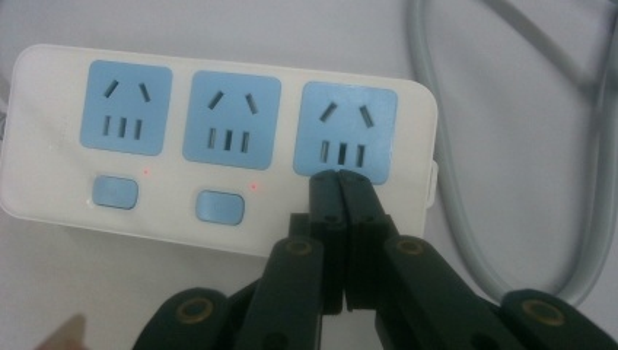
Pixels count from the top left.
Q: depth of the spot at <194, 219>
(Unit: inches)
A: 4.6 inches
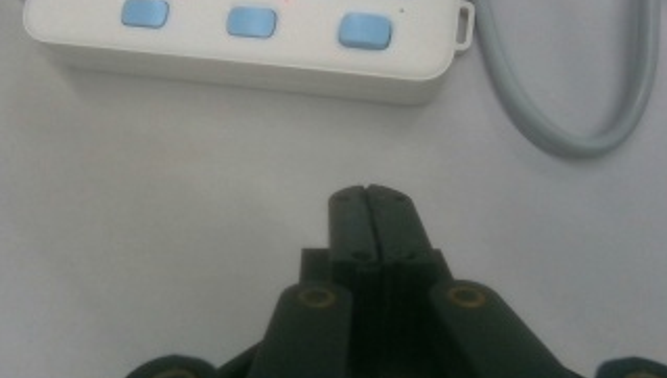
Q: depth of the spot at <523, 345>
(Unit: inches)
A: 2.4 inches
